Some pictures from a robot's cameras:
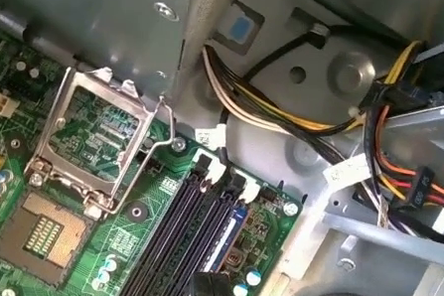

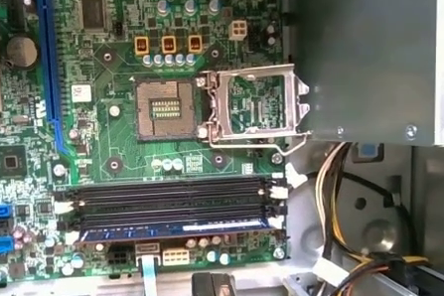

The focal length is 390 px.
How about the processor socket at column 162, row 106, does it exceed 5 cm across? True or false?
False.
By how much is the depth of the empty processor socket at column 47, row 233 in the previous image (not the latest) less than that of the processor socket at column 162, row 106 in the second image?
6.5 cm.
